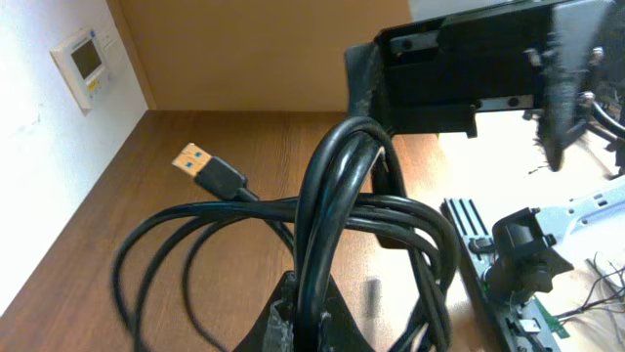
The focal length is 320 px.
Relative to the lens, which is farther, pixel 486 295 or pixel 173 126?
pixel 173 126

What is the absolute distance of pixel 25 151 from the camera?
515mm

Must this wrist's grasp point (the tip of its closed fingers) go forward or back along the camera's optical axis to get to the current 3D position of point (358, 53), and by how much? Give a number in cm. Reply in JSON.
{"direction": "forward", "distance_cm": 9.2}

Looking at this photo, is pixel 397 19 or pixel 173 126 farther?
pixel 173 126

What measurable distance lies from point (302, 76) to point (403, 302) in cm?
59.8

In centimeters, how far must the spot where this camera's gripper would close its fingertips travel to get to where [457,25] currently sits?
15.8

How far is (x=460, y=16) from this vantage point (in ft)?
0.558

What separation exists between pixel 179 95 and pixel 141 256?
0.501m

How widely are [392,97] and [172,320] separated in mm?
459

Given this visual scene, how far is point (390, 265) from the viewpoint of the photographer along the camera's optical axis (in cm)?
55.0

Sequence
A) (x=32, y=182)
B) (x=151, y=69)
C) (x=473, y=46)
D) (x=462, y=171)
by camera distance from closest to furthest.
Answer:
(x=473, y=46), (x=32, y=182), (x=462, y=171), (x=151, y=69)

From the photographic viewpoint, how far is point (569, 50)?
0.134 m

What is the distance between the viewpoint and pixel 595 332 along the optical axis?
4.221ft

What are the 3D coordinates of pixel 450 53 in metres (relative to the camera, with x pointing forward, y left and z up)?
(0.181, -0.079, 0.071)

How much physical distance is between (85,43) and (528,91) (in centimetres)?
77.0

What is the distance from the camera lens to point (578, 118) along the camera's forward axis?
0.149 metres

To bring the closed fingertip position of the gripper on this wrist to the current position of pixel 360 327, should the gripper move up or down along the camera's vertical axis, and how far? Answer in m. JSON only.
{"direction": "down", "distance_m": 0.191}

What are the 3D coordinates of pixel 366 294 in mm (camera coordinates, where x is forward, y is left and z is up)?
(510, -86, -190)

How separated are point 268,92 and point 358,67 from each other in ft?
2.381

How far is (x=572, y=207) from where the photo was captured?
0.377m

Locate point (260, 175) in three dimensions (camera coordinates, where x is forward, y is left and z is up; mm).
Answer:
(709, 118, 2)

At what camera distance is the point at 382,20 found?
74.2 centimetres

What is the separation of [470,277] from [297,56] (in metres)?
0.626

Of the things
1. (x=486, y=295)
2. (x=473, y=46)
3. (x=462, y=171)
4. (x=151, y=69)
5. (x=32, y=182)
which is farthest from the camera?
(x=151, y=69)

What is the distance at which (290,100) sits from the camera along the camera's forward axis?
88.4 cm

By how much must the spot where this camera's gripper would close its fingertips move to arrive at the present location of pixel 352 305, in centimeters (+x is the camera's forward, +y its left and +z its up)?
(40.1, -6.2, -16.8)
